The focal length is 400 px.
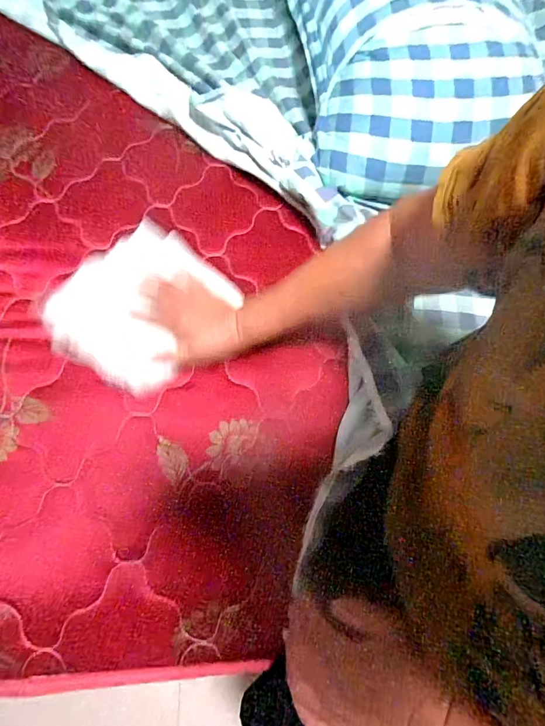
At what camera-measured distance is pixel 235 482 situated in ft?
1.492

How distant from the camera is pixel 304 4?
643 millimetres

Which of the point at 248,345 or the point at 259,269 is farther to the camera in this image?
the point at 259,269

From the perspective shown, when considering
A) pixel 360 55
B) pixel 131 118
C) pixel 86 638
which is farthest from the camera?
pixel 131 118

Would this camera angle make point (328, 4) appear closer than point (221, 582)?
No

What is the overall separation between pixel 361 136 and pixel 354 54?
0.398 ft

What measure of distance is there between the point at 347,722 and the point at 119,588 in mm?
239

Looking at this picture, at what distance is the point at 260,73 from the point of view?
646 mm

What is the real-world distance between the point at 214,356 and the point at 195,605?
0.269m

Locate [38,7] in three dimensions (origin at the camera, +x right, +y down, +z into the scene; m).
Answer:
(-0.389, -0.590, 0.658)

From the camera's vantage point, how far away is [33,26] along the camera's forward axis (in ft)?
2.163

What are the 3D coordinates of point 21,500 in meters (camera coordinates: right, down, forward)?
(-0.263, 0.144, 0.416)

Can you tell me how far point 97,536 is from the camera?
414 millimetres

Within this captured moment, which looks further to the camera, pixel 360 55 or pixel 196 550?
pixel 360 55

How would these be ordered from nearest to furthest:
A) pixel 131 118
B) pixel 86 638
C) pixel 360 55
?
pixel 86 638, pixel 360 55, pixel 131 118

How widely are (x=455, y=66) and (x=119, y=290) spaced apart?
497 mm

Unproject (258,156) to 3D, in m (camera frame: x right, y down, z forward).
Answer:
(-0.021, -0.298, 0.573)

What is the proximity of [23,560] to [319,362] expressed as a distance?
38.3 centimetres

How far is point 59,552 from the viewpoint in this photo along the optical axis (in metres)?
0.404

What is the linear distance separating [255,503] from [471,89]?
56.1 cm

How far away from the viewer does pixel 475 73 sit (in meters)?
0.485

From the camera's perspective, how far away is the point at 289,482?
0.458m

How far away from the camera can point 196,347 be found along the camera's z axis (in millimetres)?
479
